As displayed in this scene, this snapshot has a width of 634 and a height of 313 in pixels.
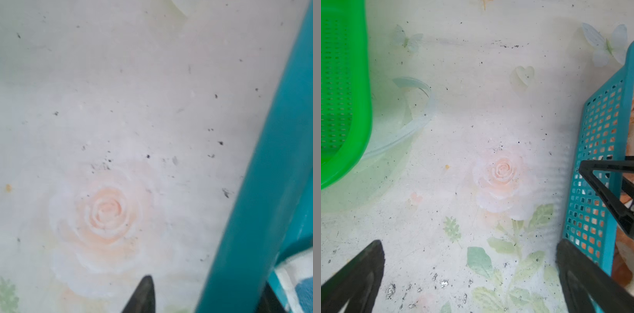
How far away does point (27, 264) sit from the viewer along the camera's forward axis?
227 mm

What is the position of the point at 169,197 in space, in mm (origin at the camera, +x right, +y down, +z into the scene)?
(10, 26, 179)

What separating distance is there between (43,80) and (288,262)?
20.9 cm

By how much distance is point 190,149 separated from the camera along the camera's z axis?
0.172 metres

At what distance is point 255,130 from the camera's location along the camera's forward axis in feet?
0.508

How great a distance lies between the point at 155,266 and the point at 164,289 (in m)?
0.016

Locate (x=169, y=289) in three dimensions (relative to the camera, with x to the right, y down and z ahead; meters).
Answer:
(0.011, 0.085, 0.183)

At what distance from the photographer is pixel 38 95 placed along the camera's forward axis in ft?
0.708

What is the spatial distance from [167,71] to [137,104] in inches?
1.20

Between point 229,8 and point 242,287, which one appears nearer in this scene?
point 242,287

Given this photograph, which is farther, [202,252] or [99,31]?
[99,31]

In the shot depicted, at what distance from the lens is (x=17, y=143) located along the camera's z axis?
8.87 inches

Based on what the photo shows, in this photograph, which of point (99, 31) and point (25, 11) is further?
point (25, 11)

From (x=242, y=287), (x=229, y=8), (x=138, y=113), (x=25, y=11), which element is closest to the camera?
(x=242, y=287)

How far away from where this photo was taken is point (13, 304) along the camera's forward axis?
23.4cm

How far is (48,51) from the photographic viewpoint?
0.210 m

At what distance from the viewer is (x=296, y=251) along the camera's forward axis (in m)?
0.143

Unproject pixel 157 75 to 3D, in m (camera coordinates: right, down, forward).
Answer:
(0.002, -0.052, 0.178)

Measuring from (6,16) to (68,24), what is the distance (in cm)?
5.7

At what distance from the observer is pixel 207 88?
6.51 inches

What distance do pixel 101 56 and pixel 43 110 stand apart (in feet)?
0.201

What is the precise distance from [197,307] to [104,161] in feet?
0.434

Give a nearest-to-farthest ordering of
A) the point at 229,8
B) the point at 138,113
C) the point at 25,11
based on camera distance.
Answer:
the point at 229,8 < the point at 138,113 < the point at 25,11
